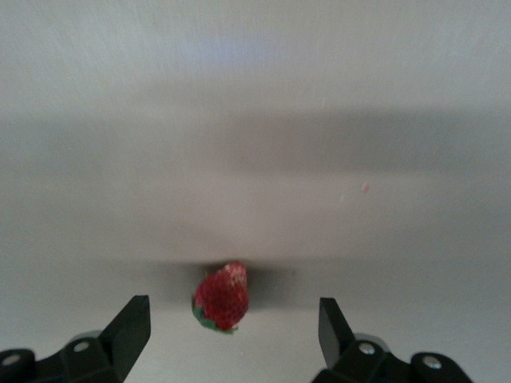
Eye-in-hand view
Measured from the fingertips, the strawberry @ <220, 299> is 0.4 in away.
